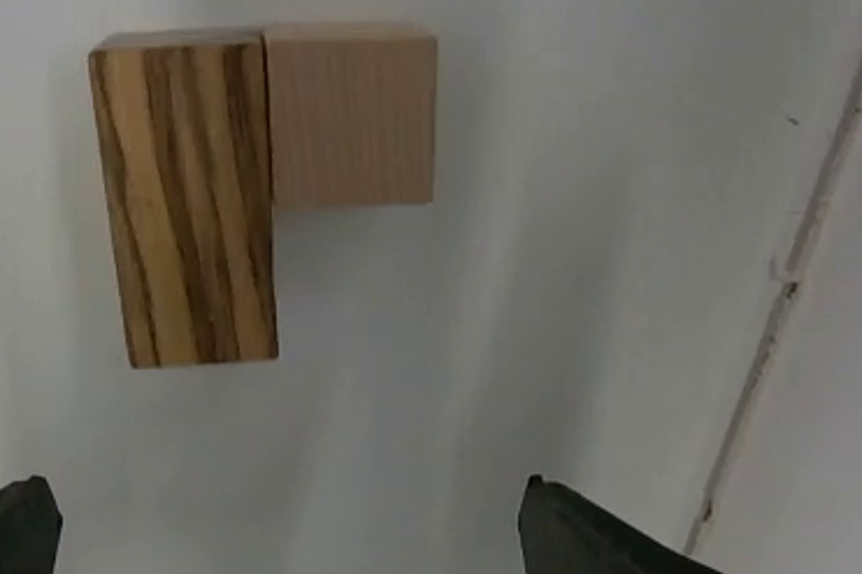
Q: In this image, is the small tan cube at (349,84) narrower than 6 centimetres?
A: yep
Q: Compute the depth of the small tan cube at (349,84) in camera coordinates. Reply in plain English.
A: Close to 15.6 centimetres.
